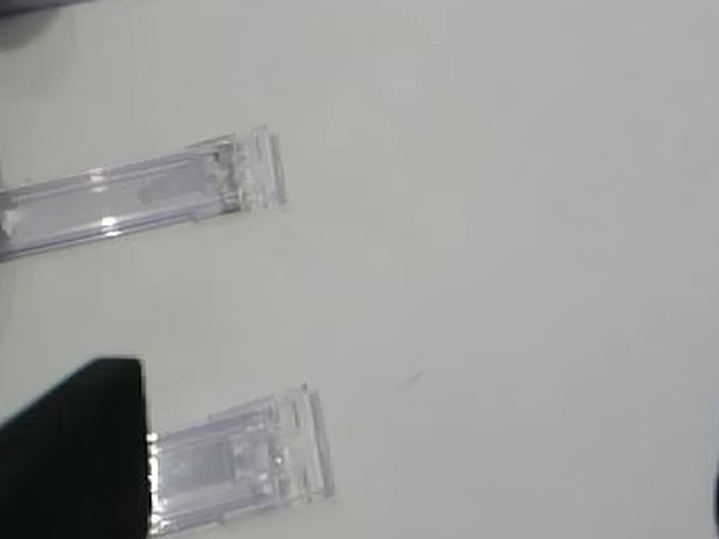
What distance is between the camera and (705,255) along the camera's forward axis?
0.356 meters

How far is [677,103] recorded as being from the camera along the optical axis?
399mm

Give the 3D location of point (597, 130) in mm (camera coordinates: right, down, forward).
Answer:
(96, -56, 395)

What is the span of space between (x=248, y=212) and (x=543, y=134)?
0.121m

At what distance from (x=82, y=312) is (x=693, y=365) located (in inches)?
8.42

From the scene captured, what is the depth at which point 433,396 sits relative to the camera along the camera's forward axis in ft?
1.095

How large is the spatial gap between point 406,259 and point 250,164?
78 millimetres

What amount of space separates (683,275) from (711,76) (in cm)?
10.3

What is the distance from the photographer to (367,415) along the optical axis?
333 mm

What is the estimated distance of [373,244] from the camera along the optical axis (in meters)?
0.372

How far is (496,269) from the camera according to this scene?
0.360 metres

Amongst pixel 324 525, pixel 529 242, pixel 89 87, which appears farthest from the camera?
pixel 89 87

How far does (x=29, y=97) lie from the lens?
431 millimetres

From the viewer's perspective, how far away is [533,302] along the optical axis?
351 millimetres

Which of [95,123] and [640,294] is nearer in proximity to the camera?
[640,294]

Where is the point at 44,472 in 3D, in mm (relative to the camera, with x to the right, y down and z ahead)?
(-28, 18, 95)

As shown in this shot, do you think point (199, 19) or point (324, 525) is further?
point (199, 19)

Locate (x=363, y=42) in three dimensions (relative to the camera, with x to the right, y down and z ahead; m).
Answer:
(0.002, -0.101, 0.438)

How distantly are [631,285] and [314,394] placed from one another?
0.388 feet

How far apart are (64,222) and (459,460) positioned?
17.7 centimetres

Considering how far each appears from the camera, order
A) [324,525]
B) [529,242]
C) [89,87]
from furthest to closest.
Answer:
[89,87] > [529,242] > [324,525]

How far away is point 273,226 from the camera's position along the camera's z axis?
0.381 meters
